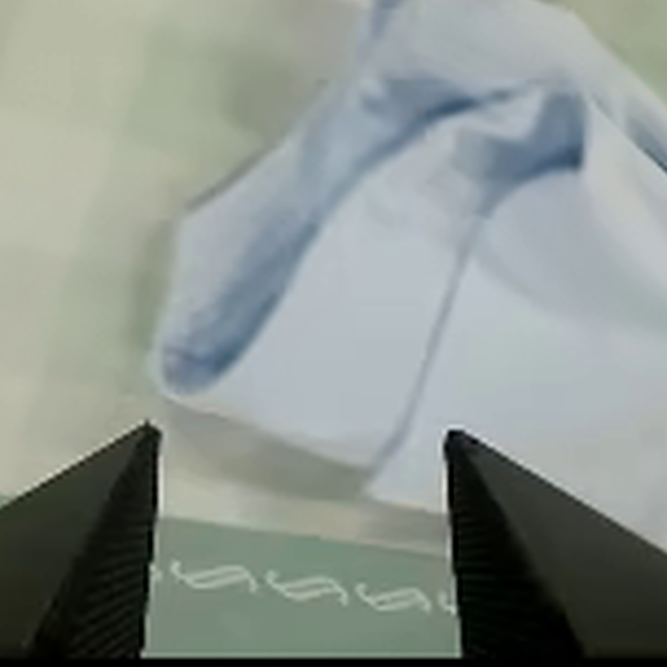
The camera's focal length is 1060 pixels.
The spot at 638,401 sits 16.3 inches from the camera.
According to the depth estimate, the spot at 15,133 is 12.3 inches from the camera.
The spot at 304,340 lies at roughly 14.1 inches from the camera.
